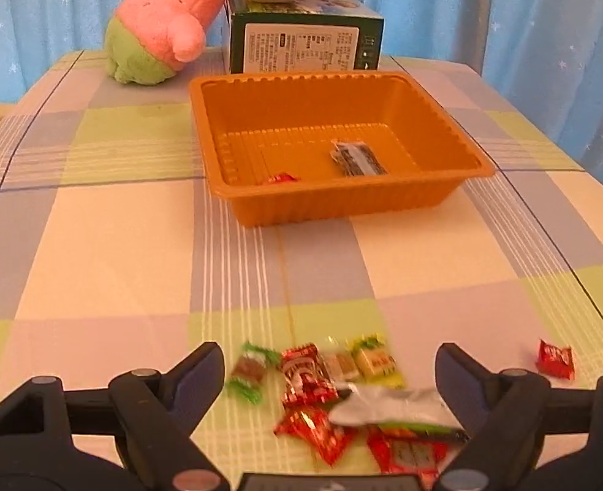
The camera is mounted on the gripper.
the camera and point (57,239) more than 90 cm apart? Return a boolean. False
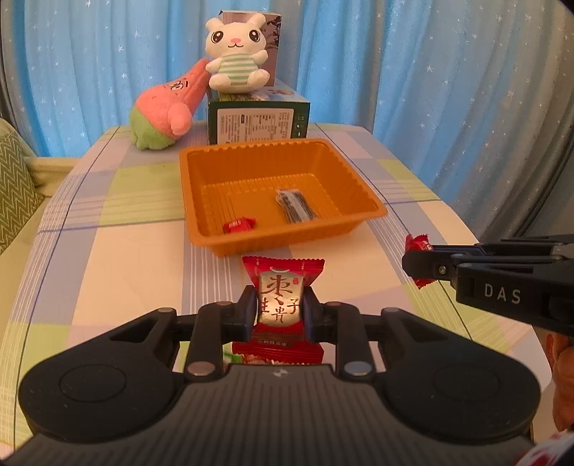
the camera and point (116,262) more than 16 cm apart? Return a boolean. True
